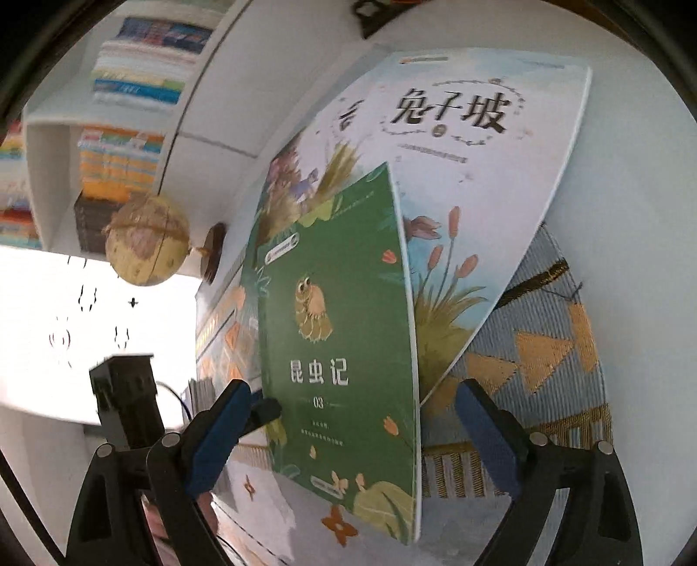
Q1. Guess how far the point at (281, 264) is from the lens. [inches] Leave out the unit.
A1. 8.9

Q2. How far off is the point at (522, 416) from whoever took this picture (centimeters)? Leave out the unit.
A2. 8.9

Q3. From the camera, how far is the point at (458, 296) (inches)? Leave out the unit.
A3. 4.5

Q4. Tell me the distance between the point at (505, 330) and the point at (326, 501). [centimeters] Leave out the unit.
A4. 18.1

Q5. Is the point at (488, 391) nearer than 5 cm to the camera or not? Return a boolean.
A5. False

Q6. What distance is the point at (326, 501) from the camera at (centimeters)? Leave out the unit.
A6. 17.2

